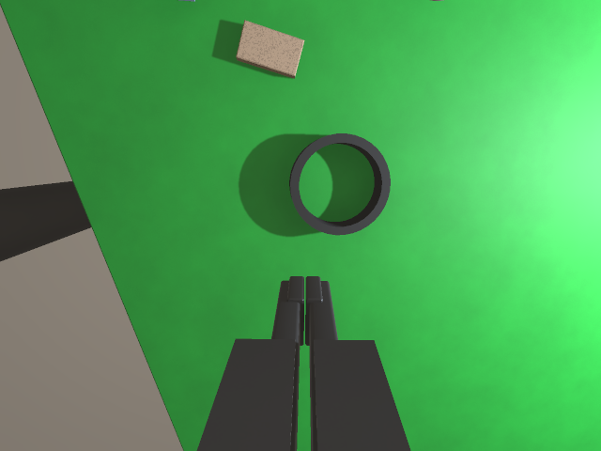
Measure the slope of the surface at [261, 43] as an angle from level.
about 0 degrees
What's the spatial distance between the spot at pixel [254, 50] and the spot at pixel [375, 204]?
about 6.8 in
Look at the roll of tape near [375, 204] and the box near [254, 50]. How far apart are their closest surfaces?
about 2.3 in
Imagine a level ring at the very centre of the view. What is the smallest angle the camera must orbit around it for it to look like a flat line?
about 78 degrees
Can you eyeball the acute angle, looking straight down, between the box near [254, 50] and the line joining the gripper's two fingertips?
about 16 degrees
